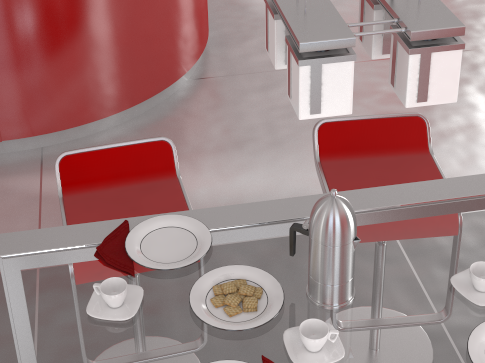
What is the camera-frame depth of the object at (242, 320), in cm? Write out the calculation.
Opposite edges: (189, 297), (283, 297)
Actual size parallel to the image plane ≈ 21.4 cm
Size in pixels = 283 − 189 = 94 px
Focal length ≈ 890 px
Depth = focal length × actual size / size in pixels = 890 × 21.4 / 94 = 202.6 cm
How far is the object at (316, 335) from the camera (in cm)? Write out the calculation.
Opposite edges: (299, 335), (338, 335)
Actual size parallel to the image plane ≈ 8.2 cm
Size in pixels = 338 − 299 = 39 px
Depth = focal length × actual size / size in pixels = 890 × 8.2 / 39 = 187.1 cm
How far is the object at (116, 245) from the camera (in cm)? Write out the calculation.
Opposite edges: (124, 220), (124, 274)
Actual size parallel to the image plane ≈ 13.4 cm
Size in pixels = 274 − 220 = 54 px
Depth = focal length × actual size / size in pixels = 890 × 13.4 / 54 = 220.9 cm
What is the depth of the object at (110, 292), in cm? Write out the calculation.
Opposite edges: (102, 281), (120, 306)
Actual size parallel to the image plane ≈ 6.9 cm
Size in pixels = √((120 − 102)² + (306 − 281)²) = 31 px
Depth = focal length × actual size / size in pixels = 890 × 6.9 / 31 = 198.1 cm
